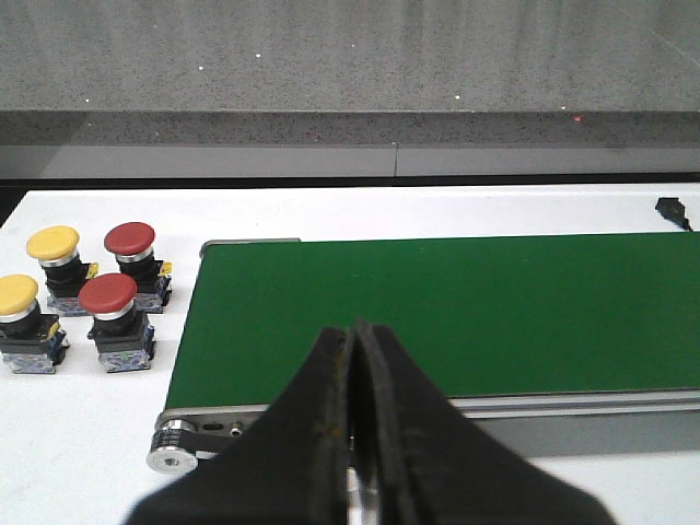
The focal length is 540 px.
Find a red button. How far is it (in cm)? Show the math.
Position in the image: (132, 237)
Edge pixels: (105, 238), (153, 238)
Span in the image = 153 - 105 = 48 px
Real span ~ 3.6 cm
Depth = focal length * real span / span in the image = 540 * 3.6 / 48 = 40.5 cm
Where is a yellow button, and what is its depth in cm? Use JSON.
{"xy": [51, 243], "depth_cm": 42.1}
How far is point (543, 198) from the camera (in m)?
0.601
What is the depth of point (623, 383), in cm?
33.3
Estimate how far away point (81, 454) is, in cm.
36.6
